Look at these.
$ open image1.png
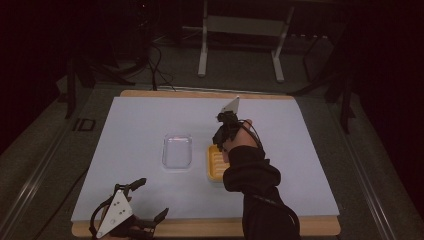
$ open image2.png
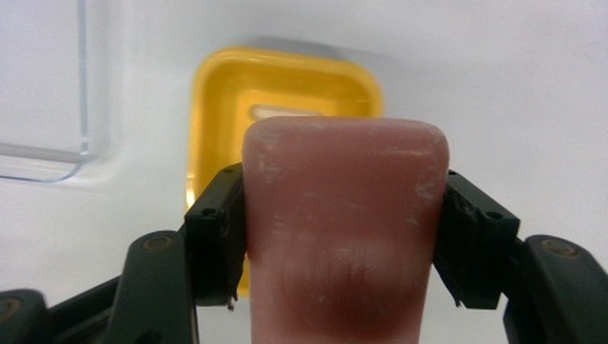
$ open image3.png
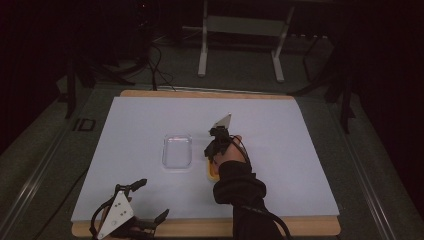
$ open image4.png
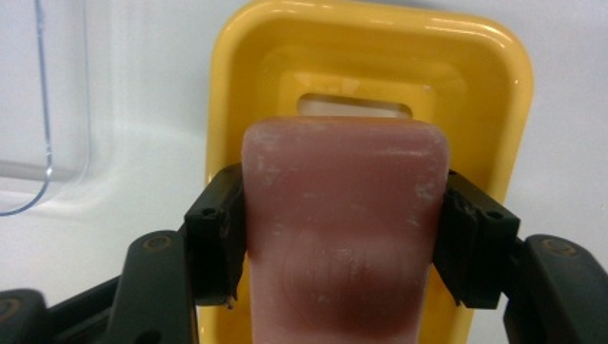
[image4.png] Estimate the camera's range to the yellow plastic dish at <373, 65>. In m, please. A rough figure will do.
Approximately 0.11 metres
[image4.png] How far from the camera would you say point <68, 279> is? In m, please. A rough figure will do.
Approximately 0.15 metres
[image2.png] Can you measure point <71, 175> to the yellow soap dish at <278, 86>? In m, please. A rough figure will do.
Approximately 0.14 metres
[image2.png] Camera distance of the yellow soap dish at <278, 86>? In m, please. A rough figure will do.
Approximately 0.17 metres
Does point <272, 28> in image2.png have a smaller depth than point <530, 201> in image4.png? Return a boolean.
False
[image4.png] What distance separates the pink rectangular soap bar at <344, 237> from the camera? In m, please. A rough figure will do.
Approximately 0.07 metres
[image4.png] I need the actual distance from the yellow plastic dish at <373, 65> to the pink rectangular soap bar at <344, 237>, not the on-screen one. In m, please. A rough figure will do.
Approximately 0.06 metres
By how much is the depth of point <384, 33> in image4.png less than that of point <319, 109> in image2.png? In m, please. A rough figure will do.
0.09 metres
